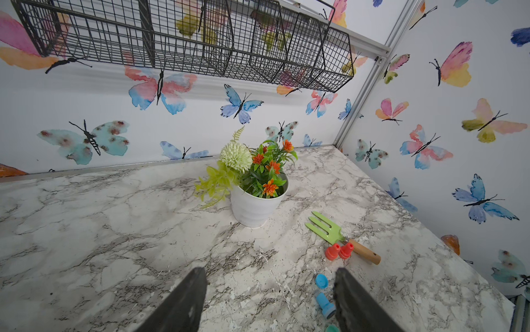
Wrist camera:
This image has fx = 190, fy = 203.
What depth would a depth sensor at the camera report for the blue cap seen at (321, 280) in inches? Return JSON.
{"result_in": 15.4}
Is the gripper to the left of the blue cap seen at (321, 280) in the image? Return JSON.
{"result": true}
In the wrist image, what vertical offset does the blue cap seen at (321, 280) have from the end effector's pointing axis in inches? Return JSON. Count down as positive.
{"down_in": 11.2}
